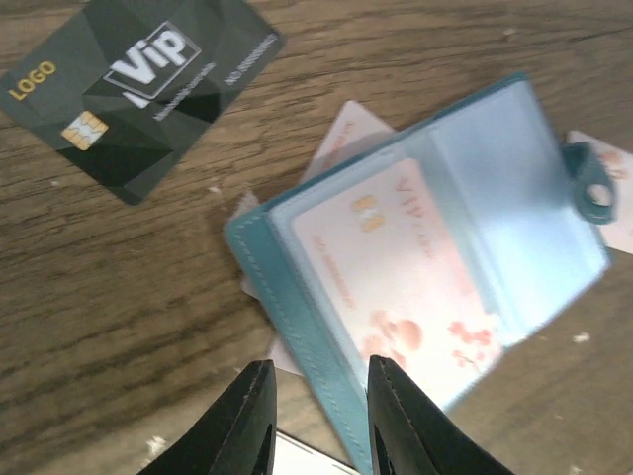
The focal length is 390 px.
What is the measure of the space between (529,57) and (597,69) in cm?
4.9

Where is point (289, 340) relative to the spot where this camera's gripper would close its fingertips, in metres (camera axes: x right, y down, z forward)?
(-0.011, -0.002, 0.033)

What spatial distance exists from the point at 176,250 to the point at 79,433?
6.1 cm

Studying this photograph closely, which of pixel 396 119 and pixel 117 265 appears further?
pixel 396 119

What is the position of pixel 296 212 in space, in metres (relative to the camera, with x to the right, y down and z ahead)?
(-0.008, -0.009, 0.127)

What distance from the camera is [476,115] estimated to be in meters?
0.161

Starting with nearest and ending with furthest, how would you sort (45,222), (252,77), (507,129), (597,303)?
1. (45,222)
2. (252,77)
3. (507,129)
4. (597,303)

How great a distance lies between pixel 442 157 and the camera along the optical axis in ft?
0.499

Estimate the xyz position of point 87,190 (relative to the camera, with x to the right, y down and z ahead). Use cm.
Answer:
(-7.3, -1.6, 12.1)

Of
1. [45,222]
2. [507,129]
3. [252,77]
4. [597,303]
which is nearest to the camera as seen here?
[45,222]

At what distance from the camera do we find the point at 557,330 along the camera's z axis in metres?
0.180

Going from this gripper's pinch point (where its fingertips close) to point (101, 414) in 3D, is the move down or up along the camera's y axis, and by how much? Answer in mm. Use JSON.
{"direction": "down", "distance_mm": 18}

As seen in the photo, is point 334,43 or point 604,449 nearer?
point 334,43

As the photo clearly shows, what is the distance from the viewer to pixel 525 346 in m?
0.173

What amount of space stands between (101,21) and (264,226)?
87 mm

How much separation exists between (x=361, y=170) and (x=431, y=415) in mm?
91

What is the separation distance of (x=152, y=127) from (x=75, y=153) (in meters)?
0.025

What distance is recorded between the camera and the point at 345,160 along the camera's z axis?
15.1cm

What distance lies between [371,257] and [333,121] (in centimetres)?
5.7

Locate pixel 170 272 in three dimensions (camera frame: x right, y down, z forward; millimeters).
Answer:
(-49, 10, 127)

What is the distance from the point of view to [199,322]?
128mm

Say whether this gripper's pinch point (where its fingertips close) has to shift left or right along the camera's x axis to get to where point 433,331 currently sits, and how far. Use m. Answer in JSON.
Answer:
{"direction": "right", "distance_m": 0.041}

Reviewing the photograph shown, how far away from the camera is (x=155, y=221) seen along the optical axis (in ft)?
0.416

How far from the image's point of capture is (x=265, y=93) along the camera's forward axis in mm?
144

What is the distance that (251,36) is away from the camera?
144 mm

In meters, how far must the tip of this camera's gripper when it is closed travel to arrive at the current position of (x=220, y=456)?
0.043

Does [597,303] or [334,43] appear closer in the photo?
[334,43]
